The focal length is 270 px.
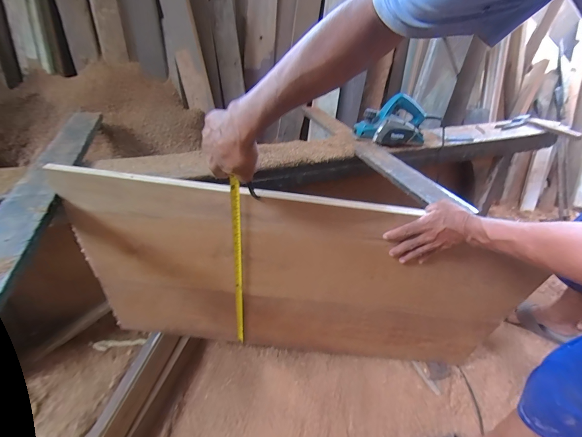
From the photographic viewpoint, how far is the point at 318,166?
86.7 cm

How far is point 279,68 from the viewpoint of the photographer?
348 mm

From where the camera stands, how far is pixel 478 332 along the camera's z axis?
2.585 feet

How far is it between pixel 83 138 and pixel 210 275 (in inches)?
23.17

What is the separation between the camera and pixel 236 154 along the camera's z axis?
37.6cm

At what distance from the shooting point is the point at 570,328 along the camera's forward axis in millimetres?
877

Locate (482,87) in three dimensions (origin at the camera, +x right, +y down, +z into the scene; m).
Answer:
(1.134, -0.772, 1.592)

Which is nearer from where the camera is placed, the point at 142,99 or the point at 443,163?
the point at 443,163

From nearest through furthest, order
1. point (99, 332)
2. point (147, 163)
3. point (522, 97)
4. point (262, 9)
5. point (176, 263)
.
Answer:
point (176, 263) → point (147, 163) → point (99, 332) → point (262, 9) → point (522, 97)

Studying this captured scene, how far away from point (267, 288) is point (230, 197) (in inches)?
11.71

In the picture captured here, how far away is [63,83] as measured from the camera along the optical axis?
3.516ft

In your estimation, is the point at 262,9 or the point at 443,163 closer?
the point at 443,163

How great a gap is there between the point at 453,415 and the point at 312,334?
0.50 m

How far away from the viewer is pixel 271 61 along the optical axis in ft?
4.80

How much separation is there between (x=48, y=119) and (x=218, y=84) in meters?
0.72

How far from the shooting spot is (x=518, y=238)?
40.8cm

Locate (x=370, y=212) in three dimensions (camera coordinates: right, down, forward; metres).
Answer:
(0.165, -0.012, 0.560)

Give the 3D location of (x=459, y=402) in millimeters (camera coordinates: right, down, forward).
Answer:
(541, 589, 863)

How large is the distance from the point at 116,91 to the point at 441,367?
165.8 centimetres

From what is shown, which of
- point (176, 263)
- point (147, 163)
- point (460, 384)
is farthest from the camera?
point (460, 384)

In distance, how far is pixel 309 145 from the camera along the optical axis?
92.6 cm

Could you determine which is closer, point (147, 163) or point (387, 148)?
point (147, 163)

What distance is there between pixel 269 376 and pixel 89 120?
110.6cm
